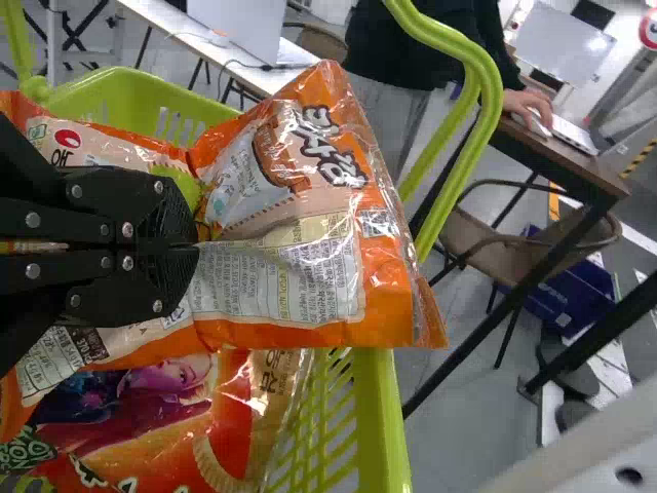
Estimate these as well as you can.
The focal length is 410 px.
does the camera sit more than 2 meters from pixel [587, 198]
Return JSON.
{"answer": false}
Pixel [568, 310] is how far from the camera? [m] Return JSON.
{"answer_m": 2.14}
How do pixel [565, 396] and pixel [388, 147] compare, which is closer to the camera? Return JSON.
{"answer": "pixel [388, 147]"}
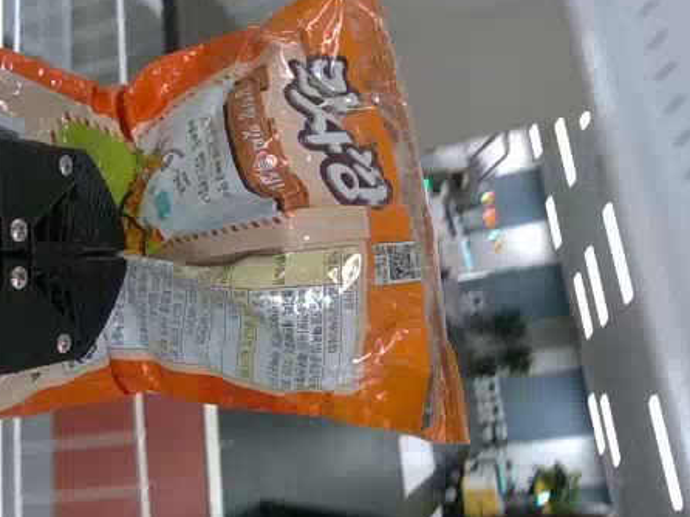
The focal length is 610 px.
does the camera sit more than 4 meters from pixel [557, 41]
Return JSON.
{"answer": false}
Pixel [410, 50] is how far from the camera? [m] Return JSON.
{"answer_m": 1.65}
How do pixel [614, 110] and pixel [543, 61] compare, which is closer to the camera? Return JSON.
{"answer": "pixel [614, 110]"}
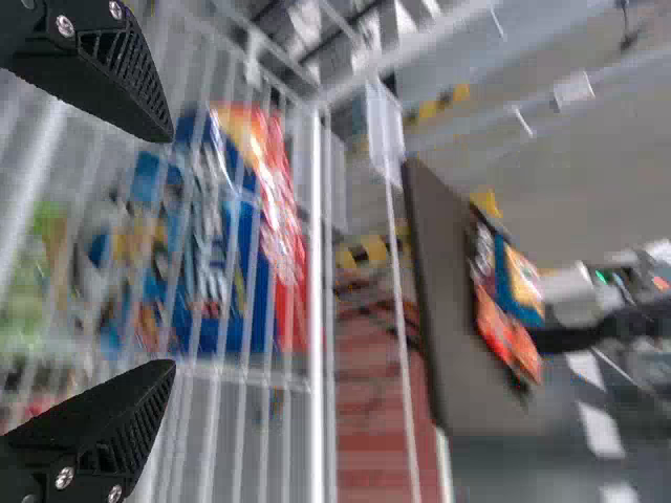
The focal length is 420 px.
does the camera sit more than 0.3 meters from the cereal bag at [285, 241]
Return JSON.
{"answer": true}
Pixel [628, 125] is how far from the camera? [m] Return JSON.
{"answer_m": 1.34}
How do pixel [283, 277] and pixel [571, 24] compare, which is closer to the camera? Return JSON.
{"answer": "pixel [283, 277]"}
